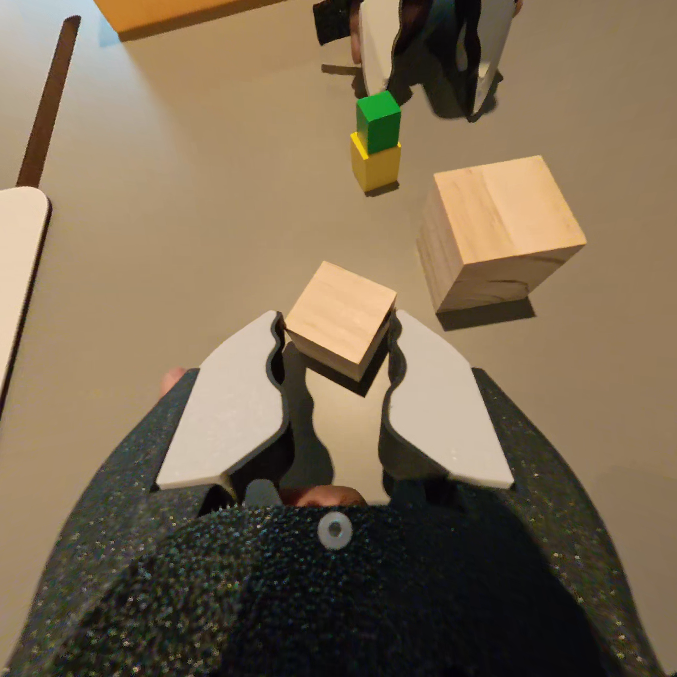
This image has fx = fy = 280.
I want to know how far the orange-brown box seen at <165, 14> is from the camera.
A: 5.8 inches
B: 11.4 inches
B
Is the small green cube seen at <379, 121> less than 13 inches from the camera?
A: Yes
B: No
A
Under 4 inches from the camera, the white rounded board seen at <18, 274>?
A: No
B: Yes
A
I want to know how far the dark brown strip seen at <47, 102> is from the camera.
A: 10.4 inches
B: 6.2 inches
A
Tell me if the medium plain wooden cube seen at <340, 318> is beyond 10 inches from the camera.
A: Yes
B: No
B
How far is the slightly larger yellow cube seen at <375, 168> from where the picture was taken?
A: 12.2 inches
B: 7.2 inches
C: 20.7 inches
B
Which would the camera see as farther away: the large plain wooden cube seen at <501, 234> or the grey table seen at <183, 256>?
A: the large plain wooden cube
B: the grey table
B
